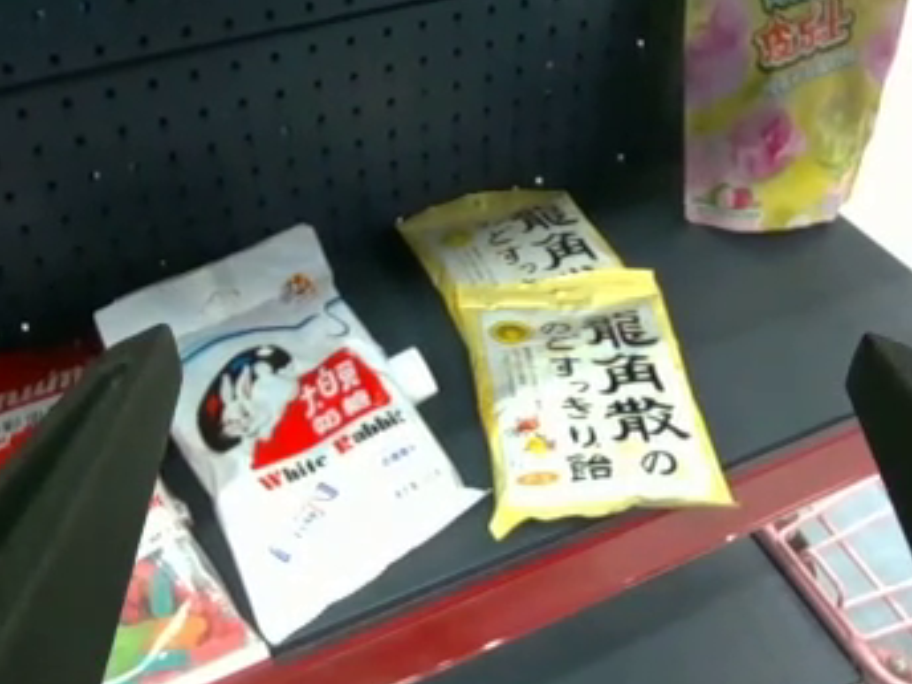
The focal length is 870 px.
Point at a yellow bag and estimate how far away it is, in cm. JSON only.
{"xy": [589, 406], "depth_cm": 50.6}
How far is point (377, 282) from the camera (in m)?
0.614
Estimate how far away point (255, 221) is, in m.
0.604
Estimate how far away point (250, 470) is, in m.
0.456
